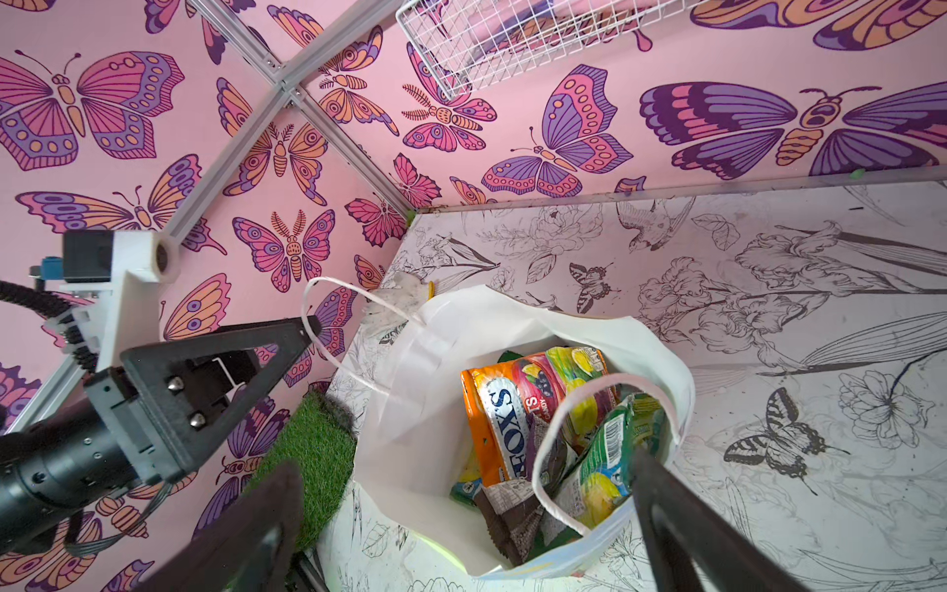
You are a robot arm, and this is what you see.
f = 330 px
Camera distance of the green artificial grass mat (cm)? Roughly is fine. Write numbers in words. sixty-eight centimetres
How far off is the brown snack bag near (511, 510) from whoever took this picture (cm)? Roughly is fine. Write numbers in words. twenty-five centimetres
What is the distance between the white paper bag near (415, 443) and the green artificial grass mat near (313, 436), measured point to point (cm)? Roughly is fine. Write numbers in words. forty-eight centimetres
